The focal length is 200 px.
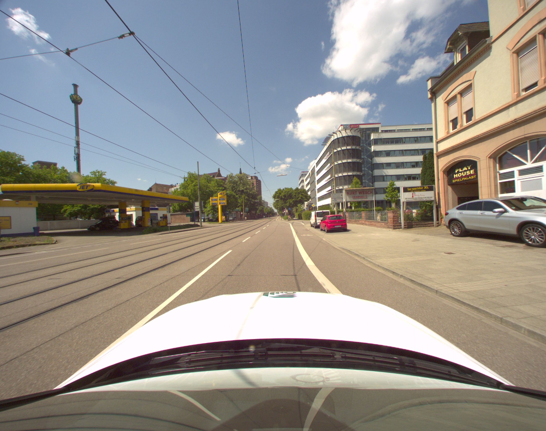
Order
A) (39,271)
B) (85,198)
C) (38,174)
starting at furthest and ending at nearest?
(38,174)
(85,198)
(39,271)

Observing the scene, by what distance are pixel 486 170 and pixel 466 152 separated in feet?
5.60

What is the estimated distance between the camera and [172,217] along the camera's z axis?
69.0 meters

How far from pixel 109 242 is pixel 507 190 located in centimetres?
2555

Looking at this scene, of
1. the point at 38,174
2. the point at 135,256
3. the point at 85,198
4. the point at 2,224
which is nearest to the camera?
the point at 135,256

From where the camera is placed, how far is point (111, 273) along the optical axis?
6045 millimetres

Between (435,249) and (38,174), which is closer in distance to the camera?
(435,249)

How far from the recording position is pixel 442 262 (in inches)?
215

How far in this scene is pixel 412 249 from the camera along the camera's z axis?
736 cm

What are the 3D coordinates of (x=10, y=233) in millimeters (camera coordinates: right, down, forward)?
(-25825, 1839, 19773)

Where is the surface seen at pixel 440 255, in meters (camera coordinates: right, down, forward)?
(4.97, 1.24, 6.20)

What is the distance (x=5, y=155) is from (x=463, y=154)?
254 ft

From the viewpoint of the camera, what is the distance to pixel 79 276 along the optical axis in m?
5.81

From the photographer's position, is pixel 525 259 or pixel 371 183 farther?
pixel 371 183

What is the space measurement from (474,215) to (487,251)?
8.63ft

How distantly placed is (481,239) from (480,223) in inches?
24.8

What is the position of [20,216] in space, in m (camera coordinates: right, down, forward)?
(-25.60, 0.21, 20.42)

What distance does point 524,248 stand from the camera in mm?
6205

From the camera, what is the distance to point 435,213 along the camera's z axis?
13.7 meters

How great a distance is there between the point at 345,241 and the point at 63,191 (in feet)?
93.1

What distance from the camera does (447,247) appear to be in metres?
7.09

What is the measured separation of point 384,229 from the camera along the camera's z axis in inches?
587

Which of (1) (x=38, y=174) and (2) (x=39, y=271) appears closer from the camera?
(2) (x=39, y=271)
